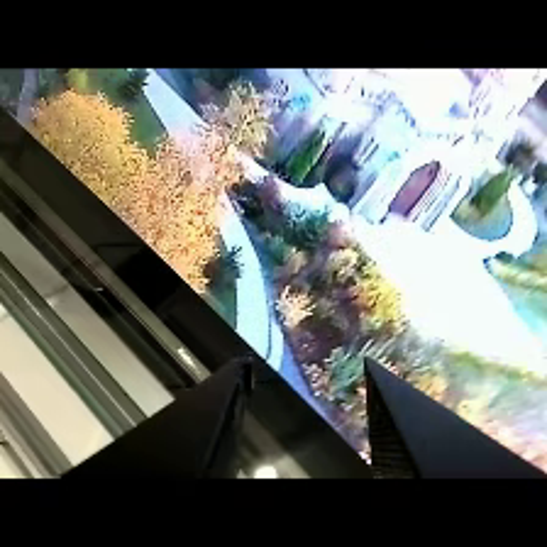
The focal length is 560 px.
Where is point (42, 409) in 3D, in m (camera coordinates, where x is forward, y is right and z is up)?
(0.387, -0.135, -0.073)

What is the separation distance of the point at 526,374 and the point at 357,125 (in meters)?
0.16

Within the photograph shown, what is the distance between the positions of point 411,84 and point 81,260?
0.762 feet

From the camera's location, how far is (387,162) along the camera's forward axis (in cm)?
30.7

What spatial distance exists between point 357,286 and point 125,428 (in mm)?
174

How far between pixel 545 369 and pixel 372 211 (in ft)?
0.39

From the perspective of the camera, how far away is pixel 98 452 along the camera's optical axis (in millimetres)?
108

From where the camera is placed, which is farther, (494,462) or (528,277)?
(528,277)

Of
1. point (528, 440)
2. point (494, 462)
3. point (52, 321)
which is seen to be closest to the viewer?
point (494, 462)

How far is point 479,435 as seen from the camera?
0.375 ft

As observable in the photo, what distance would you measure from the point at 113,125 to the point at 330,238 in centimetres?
16.7

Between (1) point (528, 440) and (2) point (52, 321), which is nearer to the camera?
(1) point (528, 440)

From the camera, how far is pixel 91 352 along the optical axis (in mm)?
375

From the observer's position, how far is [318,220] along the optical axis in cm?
32.1

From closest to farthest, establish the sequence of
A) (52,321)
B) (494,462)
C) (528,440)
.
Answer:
(494,462)
(528,440)
(52,321)

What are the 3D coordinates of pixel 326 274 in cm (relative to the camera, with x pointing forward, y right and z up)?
(31.9, 5.0, 1.7)

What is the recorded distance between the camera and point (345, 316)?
31.4 centimetres

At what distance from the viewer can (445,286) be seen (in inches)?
11.64

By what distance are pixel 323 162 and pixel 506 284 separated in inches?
4.66

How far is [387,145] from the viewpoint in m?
0.31

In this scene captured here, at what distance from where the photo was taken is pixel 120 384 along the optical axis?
1.202 ft

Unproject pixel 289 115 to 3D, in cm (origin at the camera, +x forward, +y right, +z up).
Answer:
(32.8, 3.0, 11.0)
